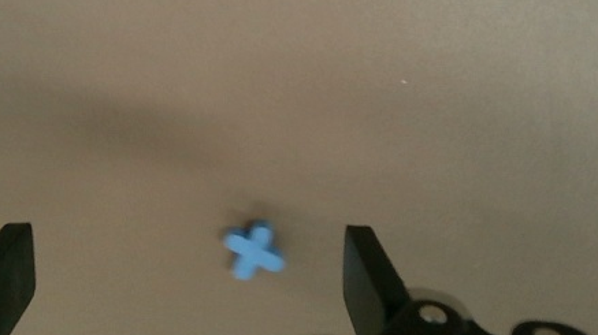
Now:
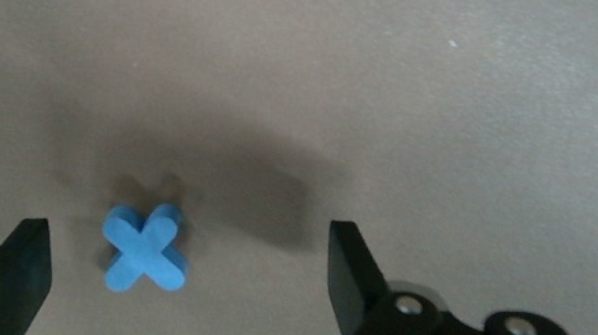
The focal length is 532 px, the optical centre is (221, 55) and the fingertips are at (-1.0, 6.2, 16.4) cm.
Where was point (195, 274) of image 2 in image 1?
[292, 259]
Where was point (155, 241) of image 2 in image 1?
[259, 243]
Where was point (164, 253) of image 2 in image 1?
[267, 249]
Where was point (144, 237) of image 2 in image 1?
[251, 242]
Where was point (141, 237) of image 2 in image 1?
[249, 242]
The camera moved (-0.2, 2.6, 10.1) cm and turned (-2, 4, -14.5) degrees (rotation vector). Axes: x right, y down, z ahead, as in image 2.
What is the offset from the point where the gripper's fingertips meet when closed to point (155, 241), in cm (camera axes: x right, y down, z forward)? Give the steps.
In image 1: (259, 243)
Lens distortion: small
Without the rotation = (259, 243) rotated by (2, -4, 14.5) degrees = (177, 221)
Disparity in x = 177 − 155 = 22 px
Pixels from centre = 177 − 221 = -44 px
Depth = (focal length × move right − pixels from centre × move ahead) / disparity = (532 × (-0.2) − (-44) × 10.1) / 22 = (-106.4 − (-444.4)) / 22 = 338 / 22 = 15.4 cm
Right of the camera = (x − centre x) × depth / focal length = (155 − 221) × 15.4 / 532 = -1.9 cm
Down from the camera = (y − centre y) × depth / focal length = (241 − 55) × 15.4 / 532 = 5.4 cm
From the fingertips = (right, down, depth) − fingertips = (-1.9, 5.4, 15.4) − (-1.0, 6.2, 16.4) = (-0.9, -0.8, -1.0) cm
Would the fingertips close on that exact spot? yes
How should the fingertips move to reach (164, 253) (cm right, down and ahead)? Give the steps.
In image 1: (267, 249)
Lens distortion: small
Without the rotation = (267, 249) rotated by (2, -4, 14.5) degrees = (183, 229)
Disparity in y = 229 − 253 = -24 px
Pixels from centre = 229 − 55 = 174 px
Depth = (focal length × move down − pixels from centre × move ahead) / disparity = (532 × 2.6 − 174 × 10.1) / (-24) = (1383.2 − 1757.4) / (-24) = -374.2 / (-24) = 15.6 cm
Right of the camera = (x − centre x) × depth / focal length = (164 − 221) × 15.6 / 532 = -1.7 cm
Down from the camera = (y − centre y) × depth / focal length = (253 − 55) × 15.6 / 532 = 5.8 cm
From the fingertips = (right, down, depth) − fingertips = (-1.7, 5.8, 15.6) − (-1.0, 6.2, 16.4) = (-0.7, -0.4, -0.8) cm
Would the fingertips close on that exact spot? yes
